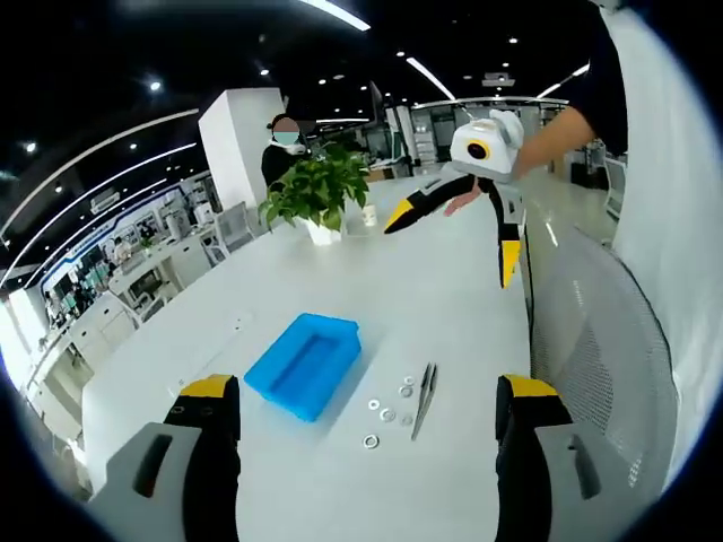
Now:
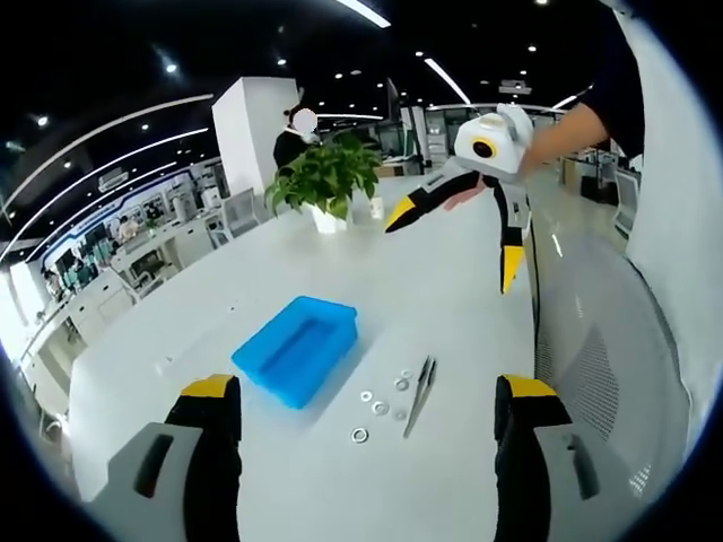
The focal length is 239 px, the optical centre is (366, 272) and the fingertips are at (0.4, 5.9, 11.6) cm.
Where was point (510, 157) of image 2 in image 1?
[503, 157]
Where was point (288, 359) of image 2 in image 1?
[297, 375]
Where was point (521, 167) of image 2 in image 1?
[514, 167]
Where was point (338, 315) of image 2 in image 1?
[341, 330]
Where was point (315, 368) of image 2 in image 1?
[324, 382]
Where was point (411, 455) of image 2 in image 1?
[418, 458]
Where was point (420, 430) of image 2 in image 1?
[426, 434]
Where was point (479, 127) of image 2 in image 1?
[472, 129]
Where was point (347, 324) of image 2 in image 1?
[350, 338]
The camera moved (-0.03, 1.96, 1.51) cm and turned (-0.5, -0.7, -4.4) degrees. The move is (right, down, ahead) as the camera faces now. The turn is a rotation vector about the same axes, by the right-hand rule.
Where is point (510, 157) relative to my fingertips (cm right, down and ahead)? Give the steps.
Same point in image 1: (503, 157)
Lens distortion: too large to triangulate
Depth: about 18.9 cm
Right of the camera: about 14.5 cm
Down from the camera: about -11.6 cm
Offset = (right, down, depth) - fingertips = (14.5, -11.6, 18.9) - (0.4, 5.9, 11.6) = (14.1, -17.5, 7.3) cm
Is that point where the fingertips would close? no
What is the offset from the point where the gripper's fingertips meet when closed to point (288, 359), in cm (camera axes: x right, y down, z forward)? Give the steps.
Same point in image 1: (297, 375)
Lens distortion: small
Corrected for the turn = (297, 375) rotated by (0.5, 0.7, 4.4) degrees = (293, 367)
Disparity in y = 367 - 359 = 8 px, too small to triangulate
Depth: about 33.8 cm
Right of the camera: about -12.0 cm
Down from the camera: about 13.5 cm
Offset = (right, down, depth) - fingertips = (-12.0, 13.5, 33.8) - (0.4, 5.9, 11.6) = (-12.4, 7.6, 22.2) cm
Is that point where the fingertips would close? no
